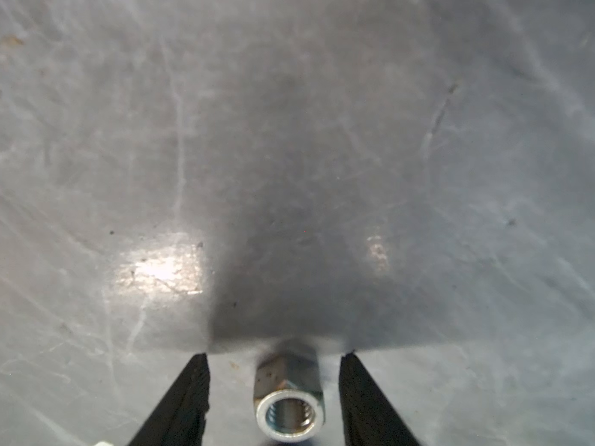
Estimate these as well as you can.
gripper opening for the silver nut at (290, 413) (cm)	2.3
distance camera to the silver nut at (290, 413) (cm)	10.1
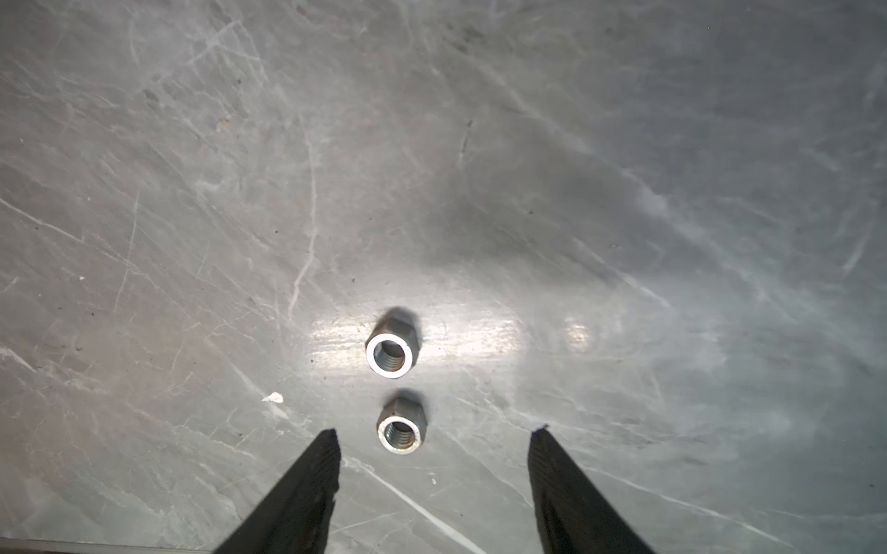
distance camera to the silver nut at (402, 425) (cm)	17.3
